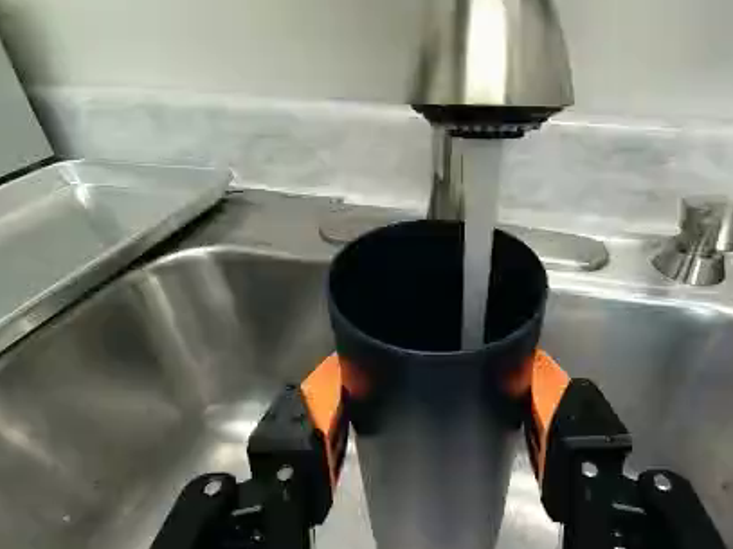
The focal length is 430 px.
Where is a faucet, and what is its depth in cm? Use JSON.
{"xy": [492, 27], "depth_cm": 12.0}
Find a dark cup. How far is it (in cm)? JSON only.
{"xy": [431, 467], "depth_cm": 13.5}
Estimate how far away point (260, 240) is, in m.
0.404
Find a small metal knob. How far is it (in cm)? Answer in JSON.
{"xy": [703, 238], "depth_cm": 32.5}
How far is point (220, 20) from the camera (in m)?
0.430
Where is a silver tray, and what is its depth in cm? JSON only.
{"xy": [85, 224], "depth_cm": 43.4}
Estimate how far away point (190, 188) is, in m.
0.470
